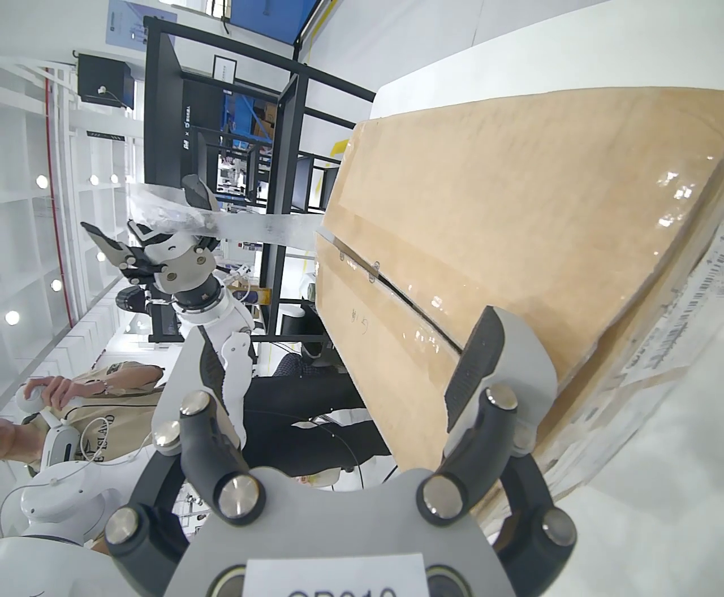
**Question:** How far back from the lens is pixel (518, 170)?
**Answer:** 124 millimetres

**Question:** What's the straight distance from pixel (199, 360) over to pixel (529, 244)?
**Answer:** 129 millimetres

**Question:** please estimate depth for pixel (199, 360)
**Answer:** 94 millimetres

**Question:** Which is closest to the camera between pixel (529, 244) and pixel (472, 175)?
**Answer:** pixel (529, 244)

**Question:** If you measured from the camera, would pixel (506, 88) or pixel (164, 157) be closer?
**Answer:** pixel (506, 88)

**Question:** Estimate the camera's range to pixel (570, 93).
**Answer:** 105 millimetres

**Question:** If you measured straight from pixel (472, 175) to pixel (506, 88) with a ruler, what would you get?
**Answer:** 283 millimetres

